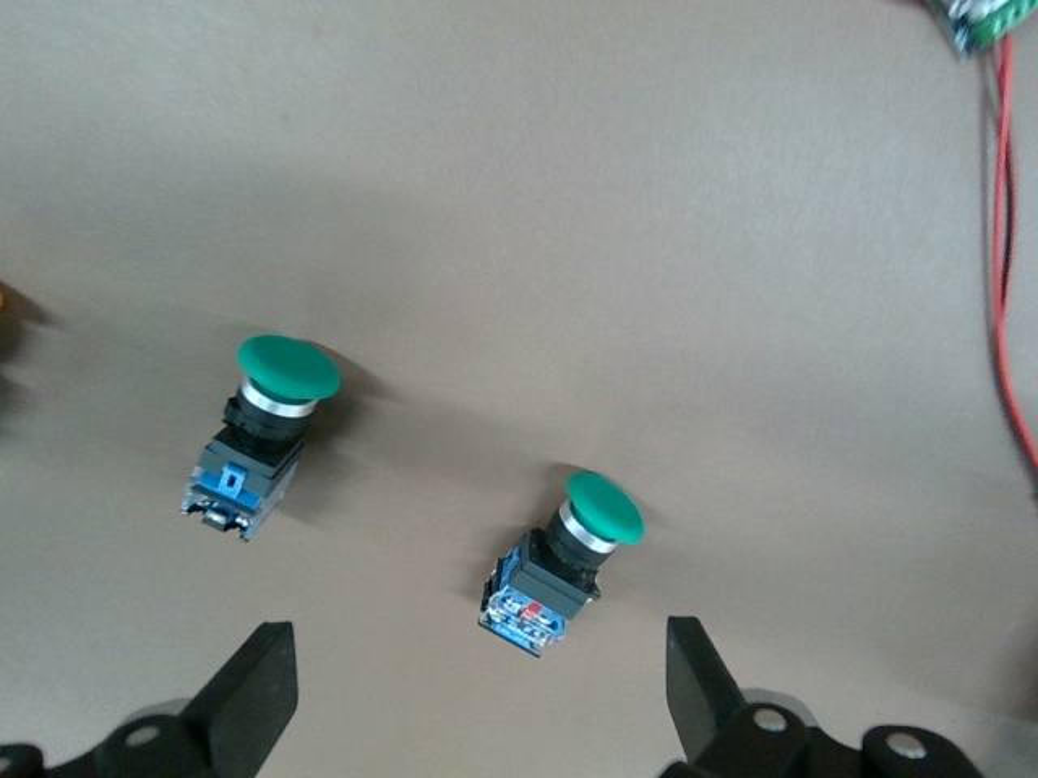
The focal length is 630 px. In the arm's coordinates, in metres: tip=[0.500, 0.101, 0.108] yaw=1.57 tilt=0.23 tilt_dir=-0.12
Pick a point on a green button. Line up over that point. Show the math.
Green button: pixel (286, 368)
Spot straight below the gripper: (507, 453)
Gap right in the picture ≈ -0.081 m
Gap up in the picture ≈ 0.049 m
Picture right, in the arm's axes = (cos(yaw), sin(yaw)) = (cos(1.57), sin(1.57)) = (0.001, 1.000)
Picture up, in the arm's axes = (-sin(yaw), cos(yaw)) = (-1.000, 0.001)
Move = gap right · picture right + gap up · picture up = -0.081 · (0.001, 1.000) + 0.049 · (-1.000, 0.001) = (-0.049, -0.081) m
New position = tip + move = (0.500, 0.101) + (-0.049, -0.081) = (0.451, 0.020) m
Length of the move = √((-0.049)² + (-0.081)²) = 0.095 m
Already lined up (within 0.02 m)? 0.095 ≥ 0.02, so no
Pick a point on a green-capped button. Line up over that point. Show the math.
Green-capped button: pixel (604, 509)
Spot straight below the gripper: (507, 453)
Gap right in the picture ≈ 0.040 m
Gap up in the picture ≈ -0.013 m
Picture right, in the arm's axes = (cos(yaw), sin(yaw)) = (cos(1.57), sin(1.57)) = (0.001, 1.000)
Picture up, in the arm's axes = (-sin(yaw), cos(yaw)) = (-1.000, 0.001)
Move = gap right · picture right + gap up · picture up = 0.040 · (0.001, 1.000) + (-0.013) · (-1.000, 0.001) = (0.013, 0.040) m
New position = tip + move = (0.500, 0.101) + (0.013, 0.040) = (0.513, 0.141) m
Length of the move = √(0.013² + 0.040²) = 0.042 m
Already lined up (within 0.02 m)? 0.042 ≥ 0.02, so no
